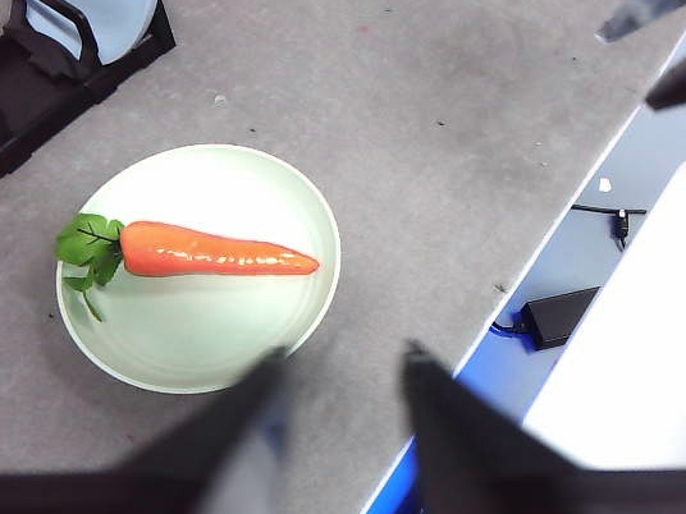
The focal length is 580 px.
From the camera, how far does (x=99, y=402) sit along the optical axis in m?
0.404

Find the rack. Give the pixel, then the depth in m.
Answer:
(5, 88), 0.514 m

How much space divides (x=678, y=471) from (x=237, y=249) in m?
0.378

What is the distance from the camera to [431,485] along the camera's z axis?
0.101 meters

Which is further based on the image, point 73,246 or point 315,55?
point 315,55

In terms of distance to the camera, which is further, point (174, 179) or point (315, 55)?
point (315, 55)

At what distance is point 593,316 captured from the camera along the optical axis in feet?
1.352

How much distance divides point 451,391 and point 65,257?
36.6 cm

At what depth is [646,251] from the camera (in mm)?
435

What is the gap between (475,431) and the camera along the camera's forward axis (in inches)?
3.51

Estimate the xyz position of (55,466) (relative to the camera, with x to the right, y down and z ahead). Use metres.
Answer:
(-0.187, 0.136, 0.386)

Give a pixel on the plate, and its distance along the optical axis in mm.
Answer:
(199, 344), 410 mm

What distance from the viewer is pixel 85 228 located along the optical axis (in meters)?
0.412

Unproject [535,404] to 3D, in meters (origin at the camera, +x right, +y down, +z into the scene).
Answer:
(0.128, 0.098, 0.388)

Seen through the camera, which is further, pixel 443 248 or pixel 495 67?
pixel 495 67

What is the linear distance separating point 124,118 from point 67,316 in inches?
7.75

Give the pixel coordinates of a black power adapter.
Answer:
(556, 313)

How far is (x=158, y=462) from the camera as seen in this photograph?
8.1 centimetres

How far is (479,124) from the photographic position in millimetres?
504

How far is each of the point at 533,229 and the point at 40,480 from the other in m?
0.439
